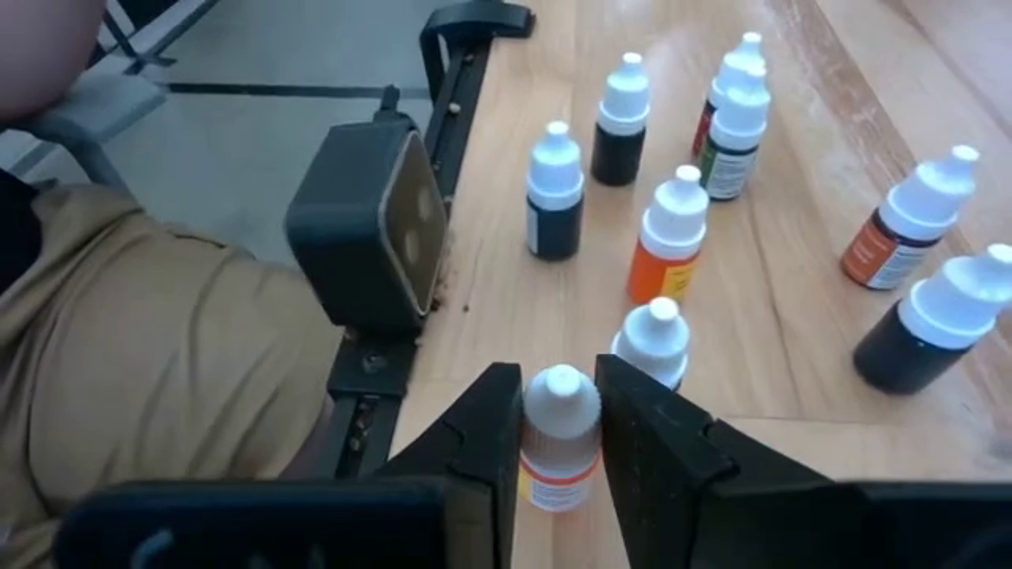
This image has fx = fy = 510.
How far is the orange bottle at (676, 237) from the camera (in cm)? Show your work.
Physical span: about 1.7 cm
Endpoints: (641, 229), (701, 244)
Span in pixels = sqrt((701 - 641)^2 + (244 - 229)^2) = 62 px
Distance from the camera = focal length * physical span / span in pixels = 510 * 1.7 / 62 = 14.0 cm
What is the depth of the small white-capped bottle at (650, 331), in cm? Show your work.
Physical span: about 1.5 cm
Endpoints: (626, 316), (687, 353)
Span in pixels = sqrt((687 - 626)^2 + (353 - 316)^2) = 71 px
Distance from the camera = focal length * physical span / span in pixels = 510 * 1.5 / 71 = 10.8 cm
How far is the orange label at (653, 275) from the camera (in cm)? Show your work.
Physical span: about 1.8 cm
Endpoints: (630, 271), (689, 283)
Span in pixels = sqrt((689 - 630)^2 + (283 - 271)^2) = 60 px
Distance from the camera = focal length * physical span / span in pixels = 510 * 1.8 / 60 = 15.3 cm
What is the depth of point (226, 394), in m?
0.41
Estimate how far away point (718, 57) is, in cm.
26.1
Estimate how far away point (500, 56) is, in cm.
27.3
